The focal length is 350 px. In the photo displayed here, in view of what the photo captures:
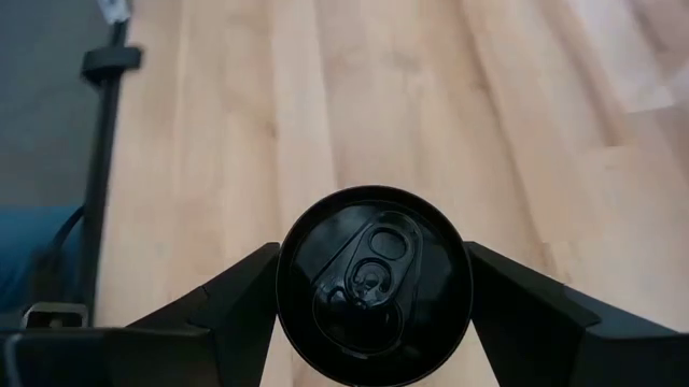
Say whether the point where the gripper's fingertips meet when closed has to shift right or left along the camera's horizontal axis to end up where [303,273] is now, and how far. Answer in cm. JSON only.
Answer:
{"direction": "left", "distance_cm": 2.1}

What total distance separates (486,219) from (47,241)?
1.113 feet

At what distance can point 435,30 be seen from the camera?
318 millimetres

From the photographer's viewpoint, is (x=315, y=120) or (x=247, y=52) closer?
(x=315, y=120)

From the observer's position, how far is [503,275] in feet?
0.27

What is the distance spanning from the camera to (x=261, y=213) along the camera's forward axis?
275mm

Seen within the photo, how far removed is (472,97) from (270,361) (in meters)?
0.26

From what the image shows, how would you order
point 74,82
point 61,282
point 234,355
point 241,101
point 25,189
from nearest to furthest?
point 234,355 < point 61,282 < point 241,101 < point 25,189 < point 74,82

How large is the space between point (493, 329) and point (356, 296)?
0.04 meters

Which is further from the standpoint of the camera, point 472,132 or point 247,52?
point 247,52

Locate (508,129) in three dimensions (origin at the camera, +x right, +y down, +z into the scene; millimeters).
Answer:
(133, -52, 277)

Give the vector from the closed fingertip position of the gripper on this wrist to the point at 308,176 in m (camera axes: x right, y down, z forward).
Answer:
(-0.037, -0.033, 0.172)

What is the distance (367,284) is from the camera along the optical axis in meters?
0.09

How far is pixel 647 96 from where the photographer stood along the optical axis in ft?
0.90

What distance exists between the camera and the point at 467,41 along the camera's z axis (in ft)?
1.02

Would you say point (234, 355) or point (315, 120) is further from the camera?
point (315, 120)

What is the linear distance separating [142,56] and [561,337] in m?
0.41

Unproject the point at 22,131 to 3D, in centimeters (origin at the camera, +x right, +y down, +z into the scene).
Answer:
(-124.9, -24.9, 135.0)

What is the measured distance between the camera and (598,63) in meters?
0.29

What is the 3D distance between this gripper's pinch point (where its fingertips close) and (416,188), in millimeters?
167

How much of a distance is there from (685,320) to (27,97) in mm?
1977

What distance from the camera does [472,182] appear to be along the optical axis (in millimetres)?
265

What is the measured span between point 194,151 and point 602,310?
0.30 meters

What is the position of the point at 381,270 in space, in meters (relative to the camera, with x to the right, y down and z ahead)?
(0.011, 0.020, 0.094)

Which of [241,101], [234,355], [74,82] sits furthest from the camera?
[74,82]

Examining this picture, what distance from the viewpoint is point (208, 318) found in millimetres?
61

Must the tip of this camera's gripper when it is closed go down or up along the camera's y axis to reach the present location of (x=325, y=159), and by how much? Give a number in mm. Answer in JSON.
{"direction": "up", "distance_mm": 48}
